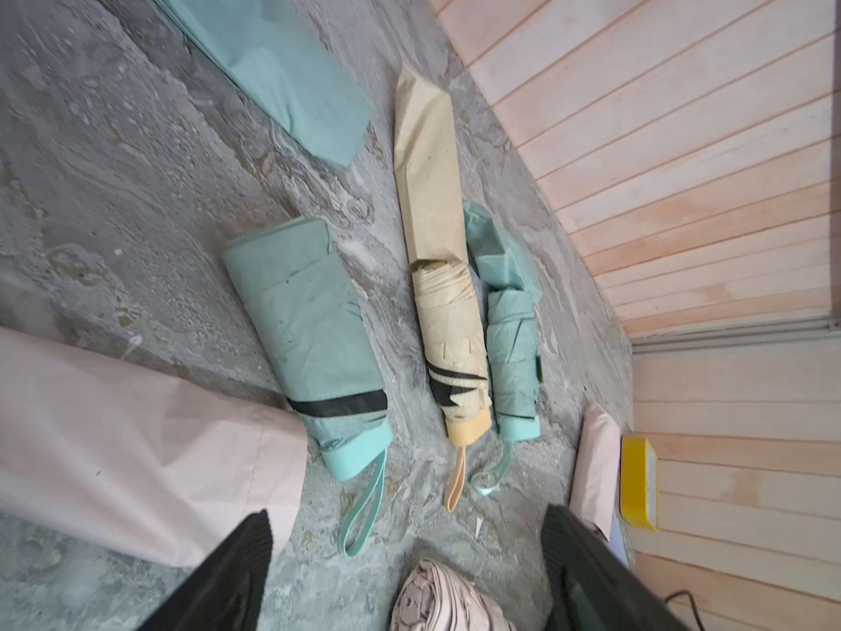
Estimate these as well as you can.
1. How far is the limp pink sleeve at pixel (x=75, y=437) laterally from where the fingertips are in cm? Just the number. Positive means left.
12.6
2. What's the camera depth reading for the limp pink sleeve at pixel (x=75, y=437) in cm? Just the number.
13.4
